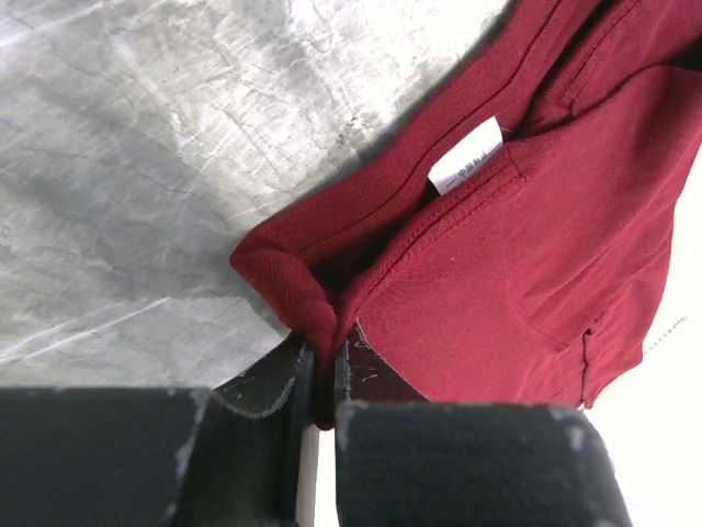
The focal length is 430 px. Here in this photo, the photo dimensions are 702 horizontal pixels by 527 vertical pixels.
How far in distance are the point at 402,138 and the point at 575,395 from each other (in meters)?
0.485

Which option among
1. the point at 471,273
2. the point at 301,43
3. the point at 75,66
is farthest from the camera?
the point at 471,273

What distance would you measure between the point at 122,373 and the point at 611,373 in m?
0.582

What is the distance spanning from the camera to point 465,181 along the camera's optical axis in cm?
15.4

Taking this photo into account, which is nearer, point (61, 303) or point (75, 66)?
point (75, 66)

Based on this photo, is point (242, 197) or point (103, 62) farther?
point (242, 197)

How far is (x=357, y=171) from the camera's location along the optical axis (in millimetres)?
132

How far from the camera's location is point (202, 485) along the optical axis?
36 mm

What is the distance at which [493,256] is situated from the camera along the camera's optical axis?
18.7 cm

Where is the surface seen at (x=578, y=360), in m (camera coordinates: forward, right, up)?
(0.412, 0.222, -0.091)

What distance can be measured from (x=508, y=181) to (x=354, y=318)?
0.082m

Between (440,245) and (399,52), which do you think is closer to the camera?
(399,52)

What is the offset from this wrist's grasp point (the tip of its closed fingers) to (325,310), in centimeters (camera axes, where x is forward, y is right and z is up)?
(-2.3, -0.1, 0.5)

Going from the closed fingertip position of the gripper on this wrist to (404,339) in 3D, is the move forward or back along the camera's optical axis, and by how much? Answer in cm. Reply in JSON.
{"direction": "forward", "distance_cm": 3.4}

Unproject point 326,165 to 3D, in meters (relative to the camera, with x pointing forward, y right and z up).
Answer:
(0.124, -0.007, 0.029)

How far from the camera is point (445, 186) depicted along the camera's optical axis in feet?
0.496

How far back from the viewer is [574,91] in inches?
6.23

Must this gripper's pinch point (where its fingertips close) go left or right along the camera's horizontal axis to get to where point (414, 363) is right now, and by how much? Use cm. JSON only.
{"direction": "right", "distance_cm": 3.6}

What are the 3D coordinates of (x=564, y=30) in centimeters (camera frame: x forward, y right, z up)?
(14.2, 7.2, 7.9)

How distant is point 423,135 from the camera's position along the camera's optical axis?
13.4 cm

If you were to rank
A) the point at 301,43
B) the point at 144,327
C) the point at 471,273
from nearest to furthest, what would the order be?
the point at 301,43 → the point at 144,327 → the point at 471,273

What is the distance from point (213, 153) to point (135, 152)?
1.7 centimetres

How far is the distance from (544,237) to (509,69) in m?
0.096

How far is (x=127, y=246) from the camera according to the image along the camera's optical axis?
105 mm

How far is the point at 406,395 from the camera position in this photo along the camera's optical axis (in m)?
0.078

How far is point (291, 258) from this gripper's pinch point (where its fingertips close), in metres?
0.032

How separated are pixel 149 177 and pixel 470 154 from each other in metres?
0.103
